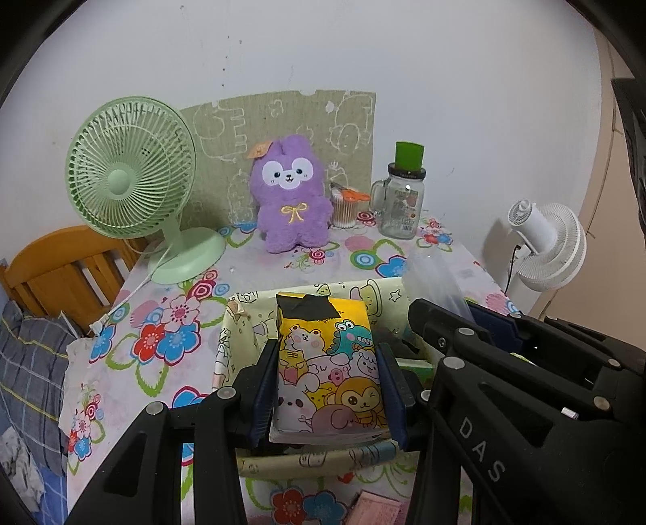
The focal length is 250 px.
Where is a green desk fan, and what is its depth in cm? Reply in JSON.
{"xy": [131, 157], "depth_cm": 20.6}
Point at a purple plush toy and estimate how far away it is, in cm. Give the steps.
Location: (294, 214)
Edge pixels: (256, 200), (323, 187)
Span in the image = sqrt((323 - 256)^2 + (200 - 187)^2) = 68 px
True span: about 12.1 cm
Distance from the camera = focal length * true span / span in the image = 250 * 12.1 / 68 = 44.5 cm
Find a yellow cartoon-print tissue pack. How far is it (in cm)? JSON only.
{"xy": [328, 392], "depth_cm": 8.9}
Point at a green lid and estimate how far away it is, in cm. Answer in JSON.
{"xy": [409, 154], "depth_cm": 36.9}
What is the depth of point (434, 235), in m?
0.483
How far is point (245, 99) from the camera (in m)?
0.360
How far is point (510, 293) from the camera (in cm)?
97.3
